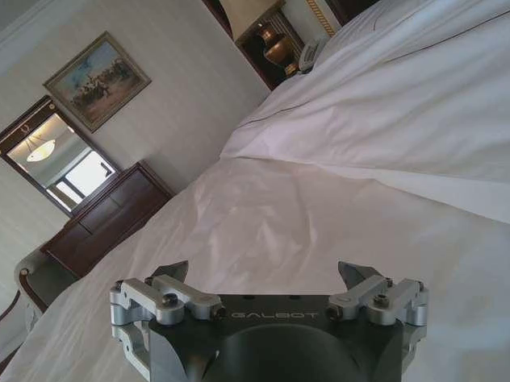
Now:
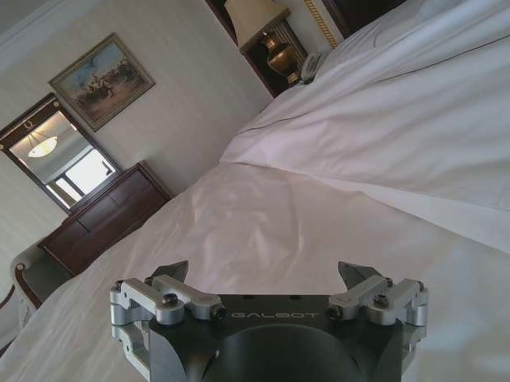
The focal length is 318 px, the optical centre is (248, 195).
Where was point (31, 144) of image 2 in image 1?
[29, 148]
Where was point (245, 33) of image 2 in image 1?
[240, 25]
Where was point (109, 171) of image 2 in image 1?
[108, 172]
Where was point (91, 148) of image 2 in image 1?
[90, 150]
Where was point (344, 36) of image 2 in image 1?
[342, 24]
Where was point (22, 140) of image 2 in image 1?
[20, 145]
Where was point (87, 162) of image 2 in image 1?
[86, 164]
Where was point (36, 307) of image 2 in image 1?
[42, 311]
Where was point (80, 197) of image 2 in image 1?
[80, 200]
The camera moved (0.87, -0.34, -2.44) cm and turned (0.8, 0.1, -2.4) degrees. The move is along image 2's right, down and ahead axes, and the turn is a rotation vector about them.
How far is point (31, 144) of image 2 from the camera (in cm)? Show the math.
Match in image 1: (29, 148)
Lens distortion: small
Corrected for the turn = (29, 148) rotated by (-0.8, -0.1, 2.4) degrees = (31, 143)
Parallax in y = 143 - 144 = -1 px, too small to triangulate
Depth by eye ≈ 303.8 cm
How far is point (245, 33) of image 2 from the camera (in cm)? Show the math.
Match in image 1: (240, 25)
Lens distortion: small
Corrected for the turn = (240, 25) rotated by (-0.8, -0.1, 2.4) degrees = (246, 30)
Parallax in y = 30 - 33 = -3 px, too small to triangulate
Depth by eye ≈ 212.5 cm
